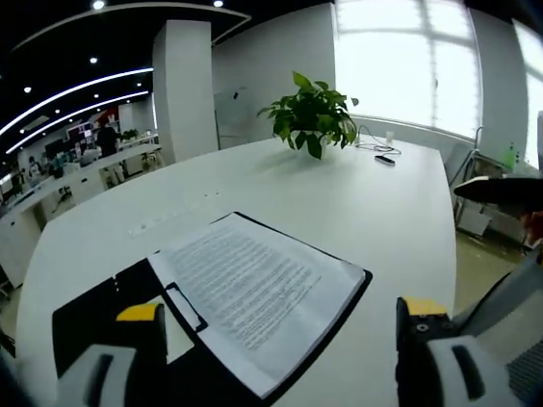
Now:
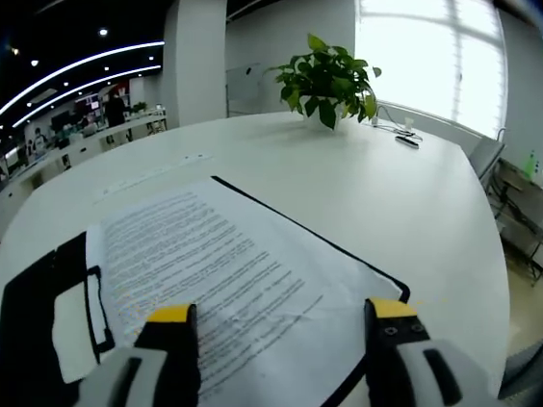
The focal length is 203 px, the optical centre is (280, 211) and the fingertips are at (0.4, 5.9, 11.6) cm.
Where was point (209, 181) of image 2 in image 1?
[234, 216]
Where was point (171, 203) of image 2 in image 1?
[216, 235]
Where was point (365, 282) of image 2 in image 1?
[346, 272]
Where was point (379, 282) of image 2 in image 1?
[355, 272]
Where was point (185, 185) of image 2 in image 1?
[217, 220]
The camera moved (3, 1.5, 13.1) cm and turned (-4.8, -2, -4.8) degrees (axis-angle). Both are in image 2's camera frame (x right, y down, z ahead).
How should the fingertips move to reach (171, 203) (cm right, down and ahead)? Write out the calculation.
Same point in image 1: (216, 235)
Lens distortion: too large to triangulate
Depth ≈ 23.1 cm
Right of the camera ≈ -13.8 cm
Down from the camera ≈ -1.0 cm
From the fingertips = (right, down, depth) - fingertips = (-13.8, -1.0, 23.1) - (0.4, 5.9, 11.6) = (-14.2, -6.9, 11.5) cm
Would the fingertips close on that exact spot? no
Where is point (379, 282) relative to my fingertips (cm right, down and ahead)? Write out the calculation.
Same point in image 1: (355, 272)
Lens distortion: too large to triangulate
Depth ≈ 13.4 cm
Right of the camera ≈ 7.5 cm
Down from the camera ≈ 5.4 cm
From the fingertips = (right, down, depth) - fingertips = (7.5, 5.4, 13.4) - (0.4, 5.9, 11.6) = (7.1, -0.5, 1.8) cm
Would the fingertips close on that exact spot? no
